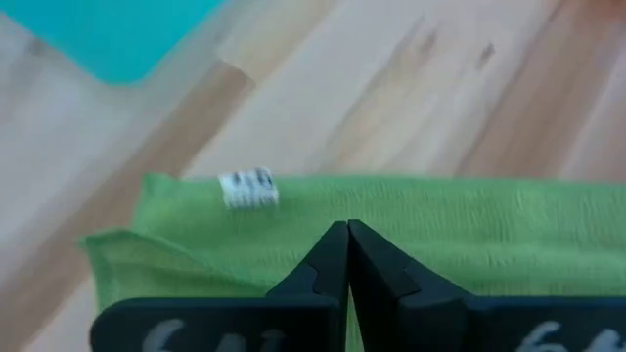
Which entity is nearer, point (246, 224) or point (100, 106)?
point (246, 224)

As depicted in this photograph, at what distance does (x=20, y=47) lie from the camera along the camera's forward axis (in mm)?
183

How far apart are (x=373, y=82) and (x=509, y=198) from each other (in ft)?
0.257

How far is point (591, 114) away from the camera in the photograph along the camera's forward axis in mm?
137

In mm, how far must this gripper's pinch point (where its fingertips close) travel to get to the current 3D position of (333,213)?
20

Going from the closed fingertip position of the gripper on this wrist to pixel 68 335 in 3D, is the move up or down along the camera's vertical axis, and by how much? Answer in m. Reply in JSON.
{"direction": "down", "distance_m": 0.042}

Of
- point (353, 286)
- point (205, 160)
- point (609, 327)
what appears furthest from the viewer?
point (205, 160)

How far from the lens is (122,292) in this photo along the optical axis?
0.413 feet

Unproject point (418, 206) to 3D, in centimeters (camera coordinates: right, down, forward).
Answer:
(4.1, 1.1, 12.6)

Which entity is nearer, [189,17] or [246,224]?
[246,224]

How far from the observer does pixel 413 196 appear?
5.02 inches

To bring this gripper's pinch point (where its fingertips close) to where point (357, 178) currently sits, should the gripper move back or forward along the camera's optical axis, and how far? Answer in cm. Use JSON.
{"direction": "forward", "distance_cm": 2.4}

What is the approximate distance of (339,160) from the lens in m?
0.139

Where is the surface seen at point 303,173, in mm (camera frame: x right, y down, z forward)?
(-5, -2, 138)

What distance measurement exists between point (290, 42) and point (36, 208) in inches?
5.71

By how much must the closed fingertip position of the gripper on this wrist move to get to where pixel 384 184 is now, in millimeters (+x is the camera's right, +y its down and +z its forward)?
(18, -17, 21)

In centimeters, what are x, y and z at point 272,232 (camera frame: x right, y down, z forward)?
(-1.8, 2.1, 12.8)

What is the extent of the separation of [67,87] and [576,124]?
0.822 feet

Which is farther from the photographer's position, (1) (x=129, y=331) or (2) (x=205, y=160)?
(2) (x=205, y=160)

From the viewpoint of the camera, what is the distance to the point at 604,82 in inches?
5.61

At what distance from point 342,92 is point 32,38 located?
18.7 centimetres

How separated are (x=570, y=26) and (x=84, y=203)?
0.247 m

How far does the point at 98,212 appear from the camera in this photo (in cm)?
14.0

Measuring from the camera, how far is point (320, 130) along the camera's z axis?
14.5 centimetres

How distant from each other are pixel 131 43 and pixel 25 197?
0.087 m

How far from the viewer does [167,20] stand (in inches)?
6.20

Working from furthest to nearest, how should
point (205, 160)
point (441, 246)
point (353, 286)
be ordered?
point (205, 160)
point (441, 246)
point (353, 286)
